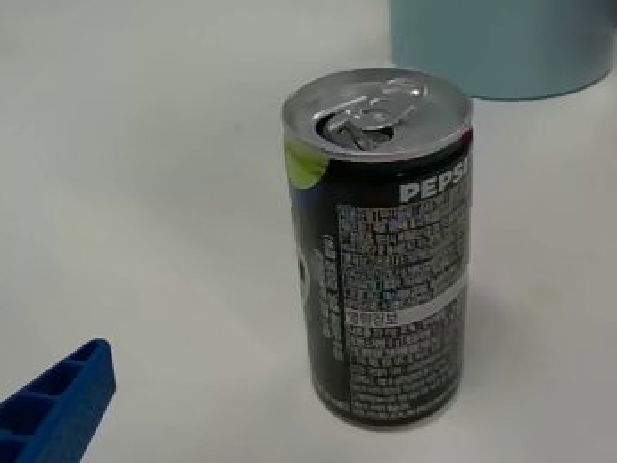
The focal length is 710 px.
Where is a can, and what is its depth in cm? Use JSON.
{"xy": [380, 191], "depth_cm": 17.5}
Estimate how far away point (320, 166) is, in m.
0.177
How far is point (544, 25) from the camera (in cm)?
39.4
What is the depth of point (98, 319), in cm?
27.1
